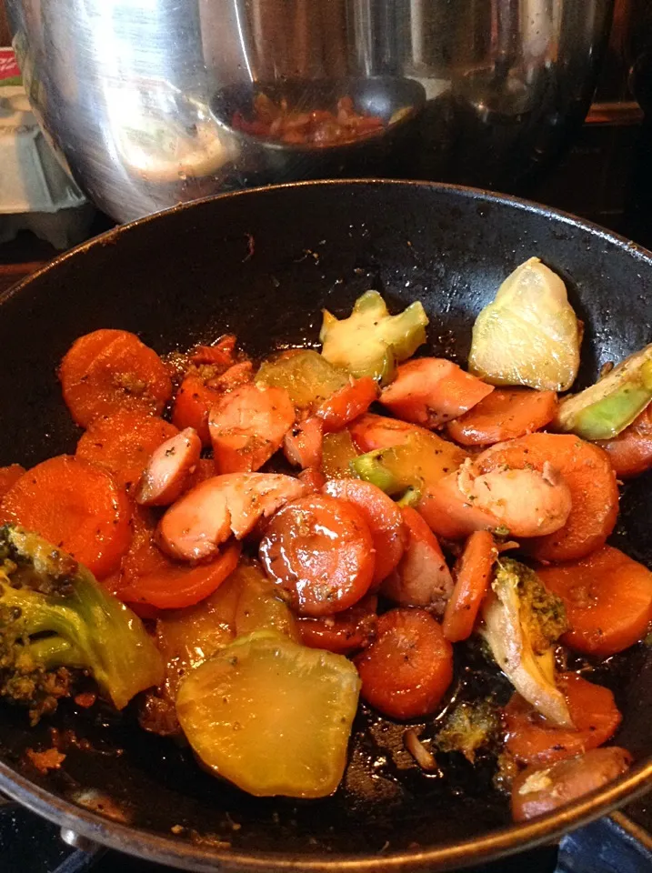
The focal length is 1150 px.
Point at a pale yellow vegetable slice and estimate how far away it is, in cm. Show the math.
Position in the image: (271, 715)
Edge pixels: (180, 691), (347, 735)
Span in the image = √((347 - 180)² + (735 - 691)²) = 173 px
Physical span ≈ 4.4 cm
Depth = focal length × physical span / span in the image = 1150 × 4.4 / 173 = 29.2 cm
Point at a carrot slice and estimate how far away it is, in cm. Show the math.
Position in the image: (579, 481)
Edge pixels: (528, 436), (603, 545)
Span in the image = √((603 - 528)² + (545 - 436)²) = 132 px
Physical span ≈ 4.1 cm
Depth = focal length × physical span / span in the image = 1150 × 4.1 / 132 = 35.7 cm
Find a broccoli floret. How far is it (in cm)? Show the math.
Position in the image: (526, 635)
Edge pixels: (504, 558), (551, 720)
Span in the image = √((551 - 504)² + (720 - 558)²) = 169 px
Physical span ≈ 4.6 cm
Depth = focal length × physical span / span in the image = 1150 × 4.6 / 169 = 31.3 cm
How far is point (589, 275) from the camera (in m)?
0.387
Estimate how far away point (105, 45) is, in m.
0.354
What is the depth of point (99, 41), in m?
0.354
